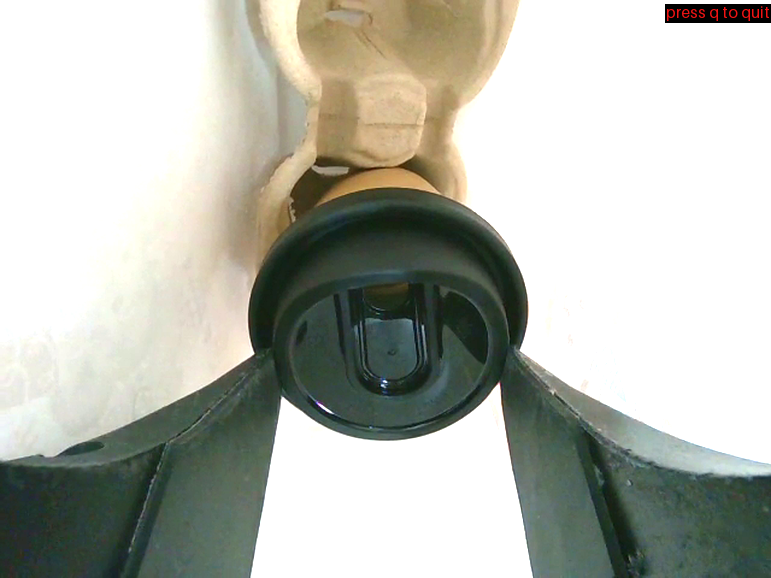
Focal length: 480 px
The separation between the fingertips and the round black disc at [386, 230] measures 4.0 cm.
